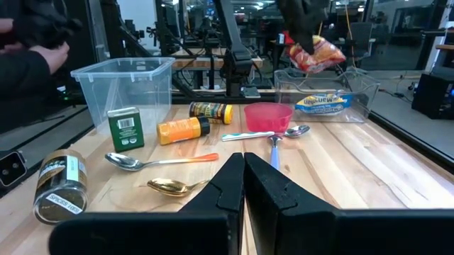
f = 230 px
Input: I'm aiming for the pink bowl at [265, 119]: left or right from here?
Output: Pretty sure it's right.
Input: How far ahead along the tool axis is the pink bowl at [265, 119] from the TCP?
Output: Something like 0.405 m.
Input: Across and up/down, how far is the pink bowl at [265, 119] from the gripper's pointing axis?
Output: It's 0.076 m to the right and 0.115 m down.
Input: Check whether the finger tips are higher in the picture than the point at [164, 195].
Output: Yes.
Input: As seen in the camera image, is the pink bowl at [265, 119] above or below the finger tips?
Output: The pink bowl at [265, 119] appears above the finger tips in the camera image.
